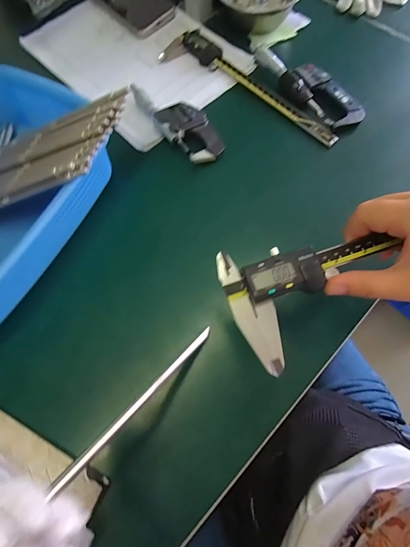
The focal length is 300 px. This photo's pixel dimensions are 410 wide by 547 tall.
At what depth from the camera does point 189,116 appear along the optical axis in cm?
37.2

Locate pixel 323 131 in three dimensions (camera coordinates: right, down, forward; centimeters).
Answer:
(14.8, -17.6, 37.4)

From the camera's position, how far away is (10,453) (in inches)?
10.68

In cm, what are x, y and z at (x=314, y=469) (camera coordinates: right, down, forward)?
(11.7, 20.8, 31.9)

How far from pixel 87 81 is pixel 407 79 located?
0.473 meters

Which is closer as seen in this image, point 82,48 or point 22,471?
point 22,471

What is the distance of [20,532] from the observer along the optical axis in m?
0.146

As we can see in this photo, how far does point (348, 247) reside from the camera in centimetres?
24.0

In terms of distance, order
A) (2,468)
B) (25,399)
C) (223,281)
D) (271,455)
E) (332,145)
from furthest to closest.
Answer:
(332,145)
(271,455)
(25,399)
(2,468)
(223,281)

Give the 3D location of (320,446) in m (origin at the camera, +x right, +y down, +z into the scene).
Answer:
(0.126, 0.189, 0.329)

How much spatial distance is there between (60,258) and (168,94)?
26.8cm

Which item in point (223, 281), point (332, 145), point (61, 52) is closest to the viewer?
point (223, 281)

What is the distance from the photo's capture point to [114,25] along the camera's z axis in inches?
17.98

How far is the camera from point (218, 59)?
41.8 cm

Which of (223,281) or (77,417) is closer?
(223,281)

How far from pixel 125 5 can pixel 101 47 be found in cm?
19.0

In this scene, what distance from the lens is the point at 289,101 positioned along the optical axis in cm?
38.9

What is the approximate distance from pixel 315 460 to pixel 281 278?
228mm

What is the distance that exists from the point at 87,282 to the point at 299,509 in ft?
1.061

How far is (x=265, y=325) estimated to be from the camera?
22.1 cm

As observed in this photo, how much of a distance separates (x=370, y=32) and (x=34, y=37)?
1.656 feet

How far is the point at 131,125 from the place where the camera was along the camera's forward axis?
39.3 cm
